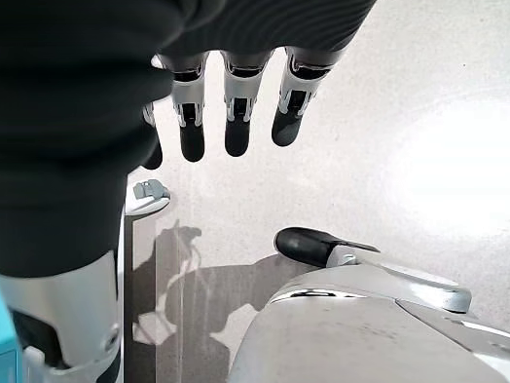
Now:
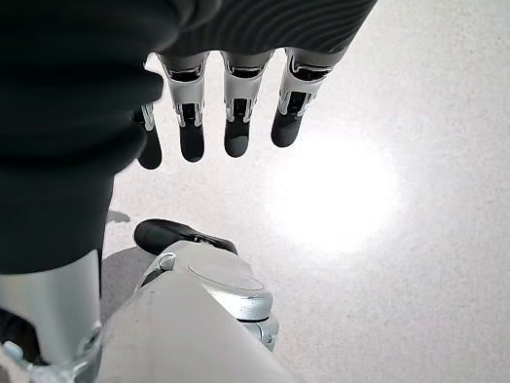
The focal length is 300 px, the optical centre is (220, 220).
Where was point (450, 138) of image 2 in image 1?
out of view
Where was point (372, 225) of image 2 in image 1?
out of view
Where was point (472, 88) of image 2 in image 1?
out of view
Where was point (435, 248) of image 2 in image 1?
out of view
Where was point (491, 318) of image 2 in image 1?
out of view
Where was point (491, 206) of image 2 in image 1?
out of view
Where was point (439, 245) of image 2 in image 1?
out of view
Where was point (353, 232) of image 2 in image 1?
out of view
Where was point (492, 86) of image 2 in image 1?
out of view
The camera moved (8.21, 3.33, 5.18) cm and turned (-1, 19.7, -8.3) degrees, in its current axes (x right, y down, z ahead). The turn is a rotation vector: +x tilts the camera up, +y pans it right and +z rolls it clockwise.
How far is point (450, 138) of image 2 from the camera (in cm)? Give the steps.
In image 1: out of view, so can't triangulate
Depth by eye: about 60.3 cm
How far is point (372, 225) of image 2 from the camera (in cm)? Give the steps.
In image 1: out of view, so can't triangulate
Depth by eye: about 60.2 cm
